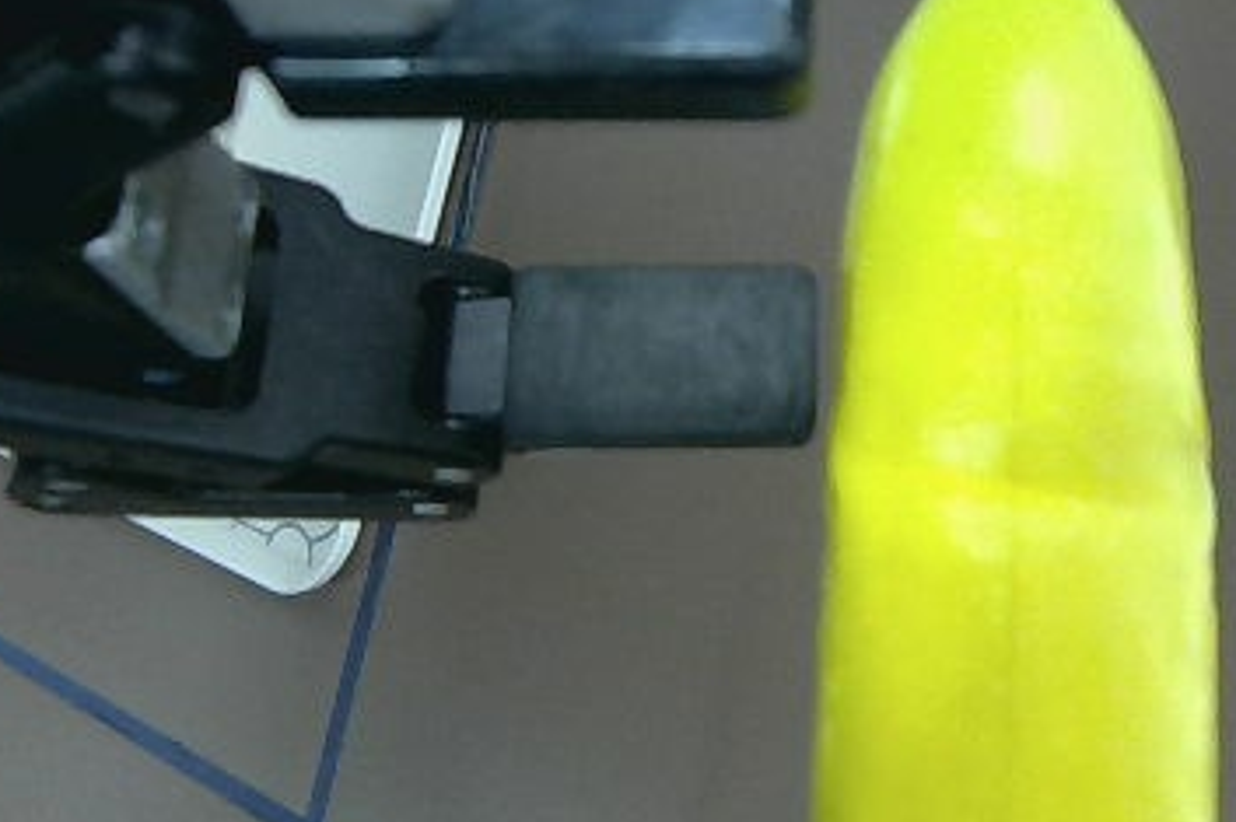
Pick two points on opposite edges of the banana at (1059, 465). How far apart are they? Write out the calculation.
True size ≈ 3.2 cm
Edges: (831, 465), (1206, 465)
Size in pixels = 1206 - 831 = 375 px
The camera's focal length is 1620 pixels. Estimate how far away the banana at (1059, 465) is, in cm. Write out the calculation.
Distance = focal length · true size / size in pixels = 1620 · 3.2 / 375 = 13.8 cm
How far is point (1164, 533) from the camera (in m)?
0.133
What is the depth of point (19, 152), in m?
0.148
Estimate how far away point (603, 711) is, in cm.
55.4
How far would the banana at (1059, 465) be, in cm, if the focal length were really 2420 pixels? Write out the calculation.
Distance = focal length · true size / size in pixels = 2420 · 3.2 / 375 = 20.7 cm
